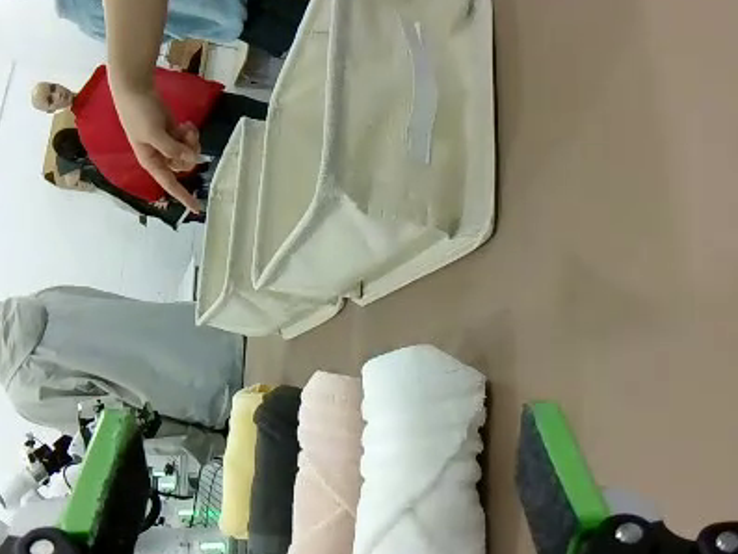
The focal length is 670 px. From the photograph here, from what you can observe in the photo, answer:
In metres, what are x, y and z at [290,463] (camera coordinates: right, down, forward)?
(-0.087, 0.213, 0.744)

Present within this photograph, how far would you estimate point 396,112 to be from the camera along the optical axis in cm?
45.6

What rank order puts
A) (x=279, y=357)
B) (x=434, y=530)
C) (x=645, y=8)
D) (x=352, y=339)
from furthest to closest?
(x=279, y=357), (x=352, y=339), (x=434, y=530), (x=645, y=8)

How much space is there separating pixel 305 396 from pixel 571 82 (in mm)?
379

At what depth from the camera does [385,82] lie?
17.98 inches

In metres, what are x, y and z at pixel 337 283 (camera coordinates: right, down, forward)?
(-0.029, 0.006, 0.611)

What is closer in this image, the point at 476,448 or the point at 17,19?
the point at 476,448

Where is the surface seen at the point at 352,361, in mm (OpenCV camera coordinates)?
(-18, 91, 719)

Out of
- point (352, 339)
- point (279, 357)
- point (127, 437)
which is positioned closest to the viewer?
point (127, 437)

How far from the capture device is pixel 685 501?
0.913ft

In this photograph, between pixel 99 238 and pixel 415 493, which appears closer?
pixel 415 493

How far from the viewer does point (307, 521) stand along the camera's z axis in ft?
1.90

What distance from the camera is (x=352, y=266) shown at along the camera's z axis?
1.801 feet

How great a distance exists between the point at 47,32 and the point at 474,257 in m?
4.62

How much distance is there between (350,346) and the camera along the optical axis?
73.3 cm

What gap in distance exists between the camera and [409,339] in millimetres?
589

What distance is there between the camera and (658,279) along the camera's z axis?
318mm

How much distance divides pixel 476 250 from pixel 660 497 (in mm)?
250

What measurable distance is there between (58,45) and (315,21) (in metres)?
4.52

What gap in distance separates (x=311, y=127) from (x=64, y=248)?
13.786 feet

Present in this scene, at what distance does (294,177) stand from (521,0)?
327mm

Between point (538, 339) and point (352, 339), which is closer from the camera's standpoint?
point (538, 339)

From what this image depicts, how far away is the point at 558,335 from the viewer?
0.39m
